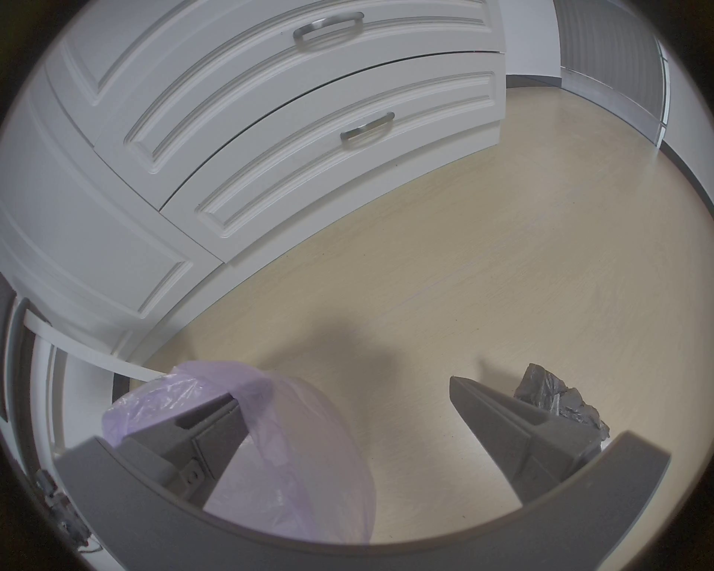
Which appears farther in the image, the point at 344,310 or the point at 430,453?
the point at 344,310

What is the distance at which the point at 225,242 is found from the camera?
0.348 metres

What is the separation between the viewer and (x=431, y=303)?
280 millimetres

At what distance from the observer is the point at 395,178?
401 millimetres

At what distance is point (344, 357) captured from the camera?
0.952ft

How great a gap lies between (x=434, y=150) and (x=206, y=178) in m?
0.464

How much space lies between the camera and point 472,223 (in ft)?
1.038

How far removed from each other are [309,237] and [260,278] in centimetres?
15.9

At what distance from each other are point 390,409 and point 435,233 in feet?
0.984

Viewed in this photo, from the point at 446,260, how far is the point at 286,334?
0.313 meters

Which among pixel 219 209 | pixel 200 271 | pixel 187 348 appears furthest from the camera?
pixel 187 348

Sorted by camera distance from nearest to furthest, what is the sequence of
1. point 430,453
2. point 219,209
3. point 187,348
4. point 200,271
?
point 430,453
point 219,209
point 200,271
point 187,348

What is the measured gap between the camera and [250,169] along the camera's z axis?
268 millimetres

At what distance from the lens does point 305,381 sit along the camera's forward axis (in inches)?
11.42

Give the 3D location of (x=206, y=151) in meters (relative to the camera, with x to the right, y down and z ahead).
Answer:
(-0.232, -0.209, 0.212)

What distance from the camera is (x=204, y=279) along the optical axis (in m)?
0.397

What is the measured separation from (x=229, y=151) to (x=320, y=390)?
0.404 m

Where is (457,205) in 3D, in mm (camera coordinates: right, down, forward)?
(206, -166, 347)

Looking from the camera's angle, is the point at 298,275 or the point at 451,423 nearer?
the point at 451,423

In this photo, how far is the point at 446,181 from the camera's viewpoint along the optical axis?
38.7 cm

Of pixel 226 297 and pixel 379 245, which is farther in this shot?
pixel 226 297

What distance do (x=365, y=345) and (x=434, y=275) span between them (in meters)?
0.156

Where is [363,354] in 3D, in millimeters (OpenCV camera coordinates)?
(11, 103, 281)
